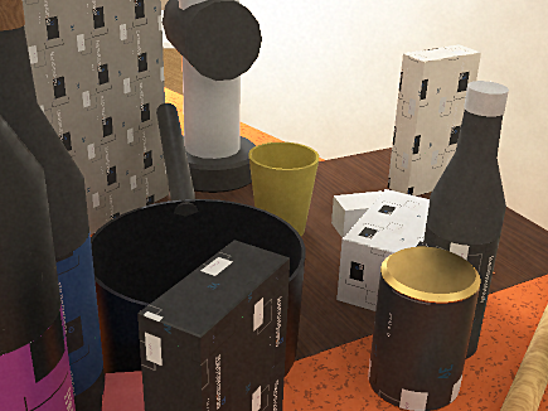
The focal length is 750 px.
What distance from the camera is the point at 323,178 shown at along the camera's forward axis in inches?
37.09

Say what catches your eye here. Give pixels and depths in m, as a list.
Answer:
- cup [284, 184]: 0.758 m
- can [422, 328]: 0.528 m

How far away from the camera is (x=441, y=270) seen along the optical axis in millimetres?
546

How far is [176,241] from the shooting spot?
0.68 m

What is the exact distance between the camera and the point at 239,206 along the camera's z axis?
0.66m

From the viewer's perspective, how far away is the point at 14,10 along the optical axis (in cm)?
42.3

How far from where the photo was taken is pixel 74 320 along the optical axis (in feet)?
1.63

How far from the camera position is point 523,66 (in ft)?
3.54

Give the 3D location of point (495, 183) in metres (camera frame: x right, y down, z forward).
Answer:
(0.169, -0.017, 0.563)

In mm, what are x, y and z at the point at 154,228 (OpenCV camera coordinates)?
(-104, 21, 664)

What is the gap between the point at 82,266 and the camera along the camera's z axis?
1.608 feet
